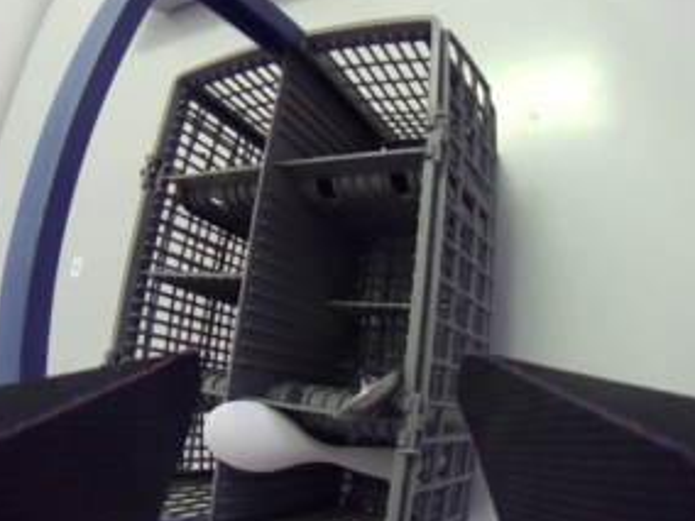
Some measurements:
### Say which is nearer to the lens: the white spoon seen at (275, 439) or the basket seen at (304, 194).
The white spoon is the nearer one.

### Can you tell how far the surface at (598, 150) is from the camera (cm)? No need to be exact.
Close to 28 centimeters.

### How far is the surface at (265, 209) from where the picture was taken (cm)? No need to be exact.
Somewhere near 23 centimeters.

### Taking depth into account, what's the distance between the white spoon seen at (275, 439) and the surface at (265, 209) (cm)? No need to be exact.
I get 9 centimeters.

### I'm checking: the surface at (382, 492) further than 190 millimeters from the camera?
Yep.

